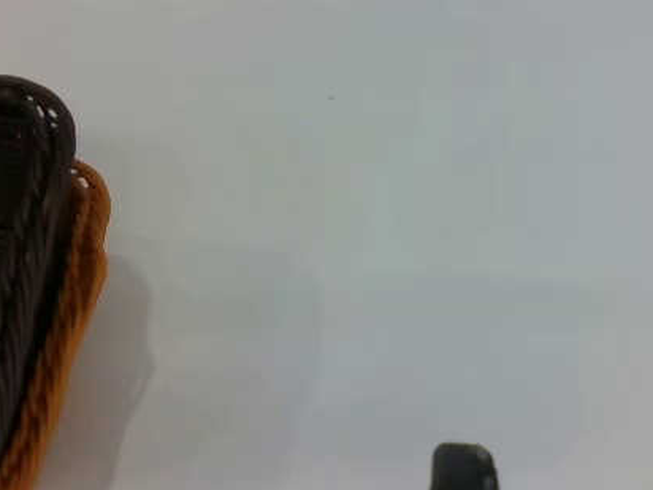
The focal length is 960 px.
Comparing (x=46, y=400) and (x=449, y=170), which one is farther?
(x=449, y=170)

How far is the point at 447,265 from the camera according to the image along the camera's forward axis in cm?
55.5

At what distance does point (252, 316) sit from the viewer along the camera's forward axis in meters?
0.54

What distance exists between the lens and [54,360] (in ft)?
1.42

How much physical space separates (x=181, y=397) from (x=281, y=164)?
16.4 cm

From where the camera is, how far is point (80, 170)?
1.587ft

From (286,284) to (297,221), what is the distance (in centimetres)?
4.5

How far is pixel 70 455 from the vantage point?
49.7 cm

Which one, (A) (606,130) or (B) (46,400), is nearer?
(B) (46,400)

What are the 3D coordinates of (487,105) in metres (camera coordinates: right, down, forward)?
(0.105, -0.091, 0.624)

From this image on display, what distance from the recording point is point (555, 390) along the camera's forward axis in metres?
0.51

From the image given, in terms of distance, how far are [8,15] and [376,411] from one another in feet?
1.26

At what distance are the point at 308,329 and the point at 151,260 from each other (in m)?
0.10

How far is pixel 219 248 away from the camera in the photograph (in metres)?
0.56

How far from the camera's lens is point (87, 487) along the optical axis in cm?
48.7

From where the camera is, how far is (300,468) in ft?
1.60

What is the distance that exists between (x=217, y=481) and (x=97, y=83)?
0.944ft

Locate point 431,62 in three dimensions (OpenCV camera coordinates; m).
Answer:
(0.071, -0.123, 0.646)

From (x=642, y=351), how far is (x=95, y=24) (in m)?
0.42

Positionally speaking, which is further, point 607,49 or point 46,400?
point 607,49

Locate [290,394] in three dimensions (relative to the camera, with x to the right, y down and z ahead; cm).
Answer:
(-1.9, 7.9, 51.2)
